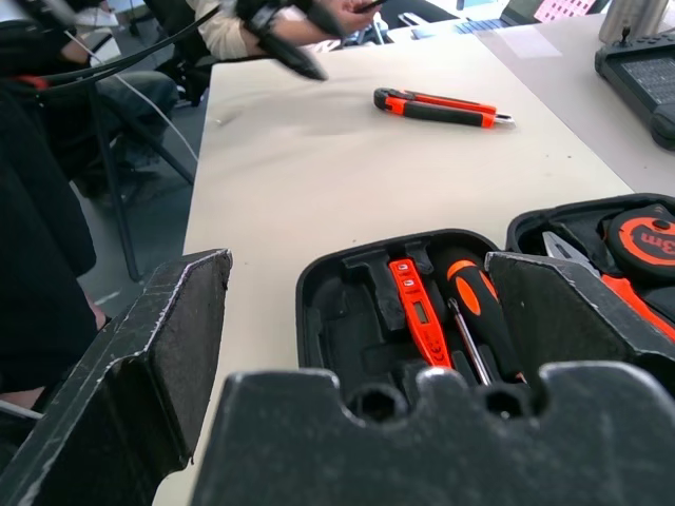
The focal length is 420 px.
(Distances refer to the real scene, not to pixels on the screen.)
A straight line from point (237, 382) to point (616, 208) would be 0.332 meters long.
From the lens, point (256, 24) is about 0.410 meters away.
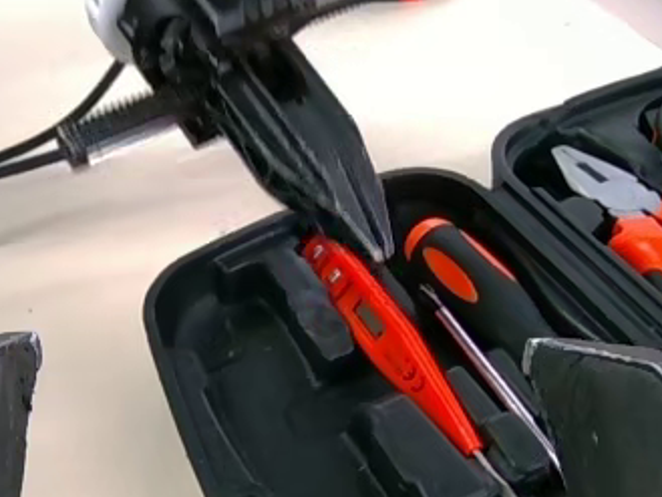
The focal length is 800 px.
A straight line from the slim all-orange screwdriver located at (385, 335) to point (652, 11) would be 0.287 meters long.
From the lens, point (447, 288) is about 0.285 meters away.
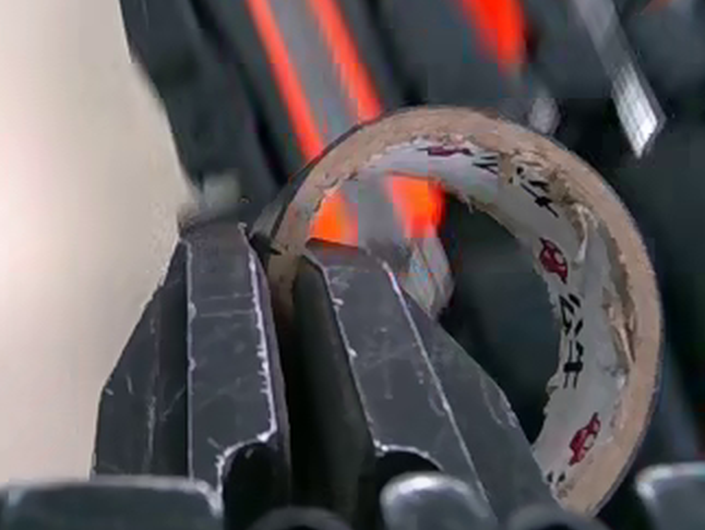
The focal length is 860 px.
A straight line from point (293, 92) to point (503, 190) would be 0.068 meters long.
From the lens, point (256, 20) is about 0.180 meters away.
